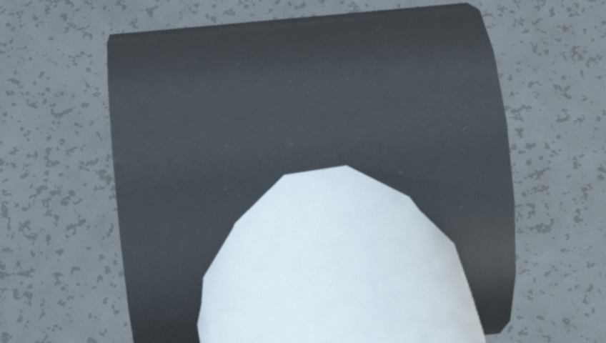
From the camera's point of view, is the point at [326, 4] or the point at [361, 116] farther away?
Between the point at [361, 116] and the point at [326, 4], the object deeper in the scene is the point at [326, 4].

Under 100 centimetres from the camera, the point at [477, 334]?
Yes

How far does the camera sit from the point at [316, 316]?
From the lens, the point at [316, 316] is about 48.9 centimetres away.

